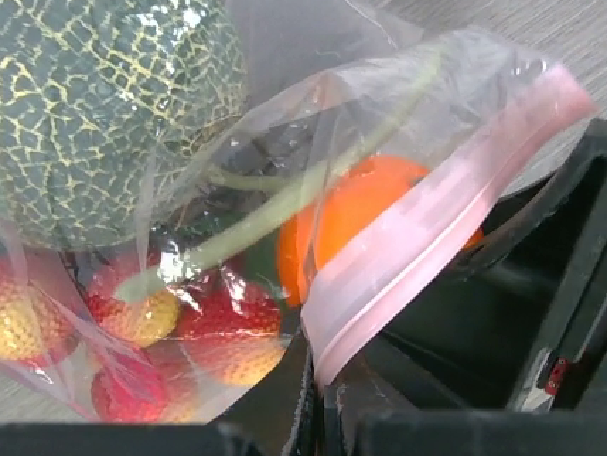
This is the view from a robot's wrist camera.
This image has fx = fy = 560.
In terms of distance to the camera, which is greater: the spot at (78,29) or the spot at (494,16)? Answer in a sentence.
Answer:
In this photo, of the spot at (78,29) and the spot at (494,16), the more distant one is the spot at (494,16).
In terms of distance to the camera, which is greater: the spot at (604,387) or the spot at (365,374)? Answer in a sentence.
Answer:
In this photo, of the spot at (604,387) and the spot at (365,374), the more distant one is the spot at (604,387).
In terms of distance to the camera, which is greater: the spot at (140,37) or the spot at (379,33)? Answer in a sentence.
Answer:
In this photo, of the spot at (140,37) and the spot at (379,33), the more distant one is the spot at (379,33).
